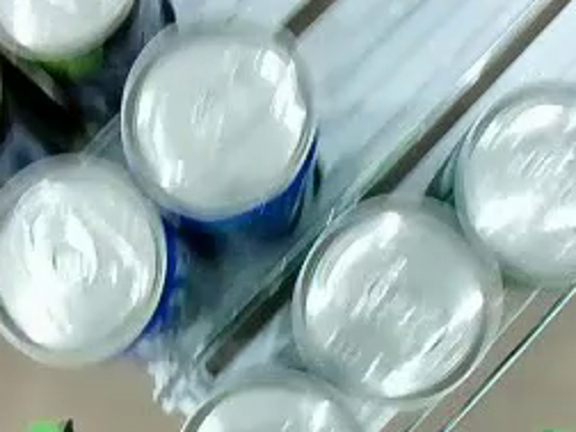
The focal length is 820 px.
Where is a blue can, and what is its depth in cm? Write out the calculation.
Location: (220, 133)
Edge pixels: (122, 131), (316, 131)
Size in pixels = 316 - 122 = 194 px
Physical size ≈ 5.1 cm
Depth = focal length · physical size / size in pixels = 820 · 5.1 / 194 = 21.6 cm
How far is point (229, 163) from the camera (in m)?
0.21
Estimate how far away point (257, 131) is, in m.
0.21
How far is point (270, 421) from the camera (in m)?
0.20
